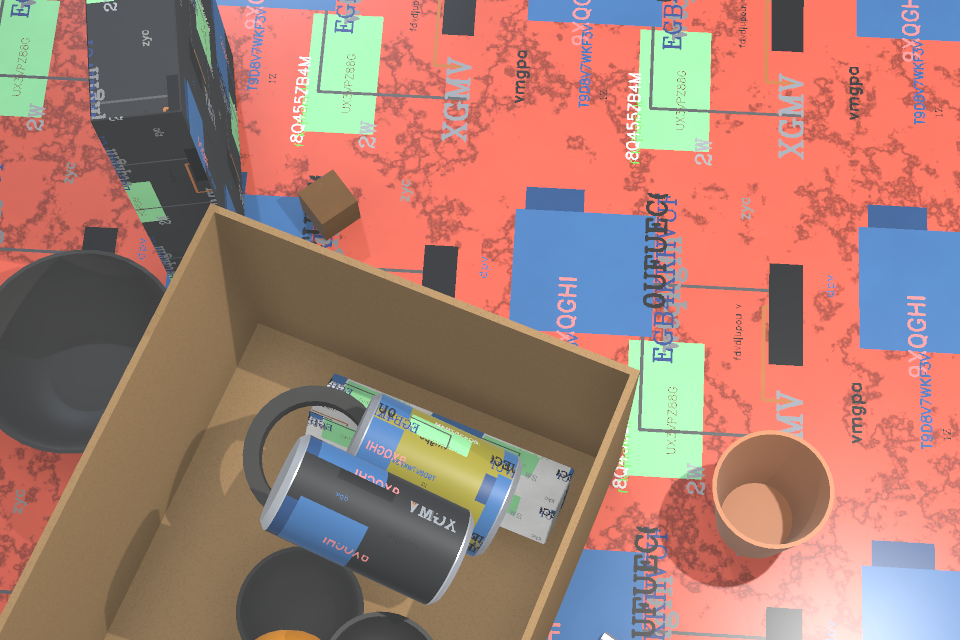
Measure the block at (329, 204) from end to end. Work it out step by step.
True size ≈ 4.3 cm
Edge pixels: (314, 181), (344, 227)
Size in pixels = √((344 - 314)² + (227 - 181)²) = 55 px
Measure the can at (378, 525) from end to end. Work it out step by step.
True size ≈ 12.6 cm
Edge pixels: (277, 477), (460, 564)
Size in pixels = √((460 - 277)² + (564 - 477)²) = 203 px
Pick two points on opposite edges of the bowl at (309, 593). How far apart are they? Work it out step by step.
True size ≈ 8.7 cm
Edge pixels: (239, 593), (361, 593)
Size in pixels = 361 - 239 = 122 px
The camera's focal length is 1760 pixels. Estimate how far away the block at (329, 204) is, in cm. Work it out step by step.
Depth = focal length × true size / size in pixels = 1760 × 4.3 / 55 = 137.6 cm
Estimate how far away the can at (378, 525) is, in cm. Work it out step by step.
Depth = focal length × true size / size in pixels = 1760 × 12.6 / 203 = 109.2 cm
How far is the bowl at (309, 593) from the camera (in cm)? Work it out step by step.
Depth = focal length × true size / size in pixels = 1760 × 8.7 / 122 = 125.5 cm
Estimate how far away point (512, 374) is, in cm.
120.3
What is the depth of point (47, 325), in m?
1.341
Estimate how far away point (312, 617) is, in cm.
126.8
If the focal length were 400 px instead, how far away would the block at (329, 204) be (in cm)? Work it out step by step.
Depth = focal length × true size / size in pixels = 400 × 4.3 / 55 = 31.3 cm
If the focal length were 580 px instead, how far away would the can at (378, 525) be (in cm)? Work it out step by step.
Depth = focal length × true size / size in pixels = 580 × 12.6 / 203 = 36.0 cm
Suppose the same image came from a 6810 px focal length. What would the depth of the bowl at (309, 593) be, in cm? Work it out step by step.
Depth = focal length × true size / size in pixels = 6810 × 8.7 / 122 = 485.6 cm
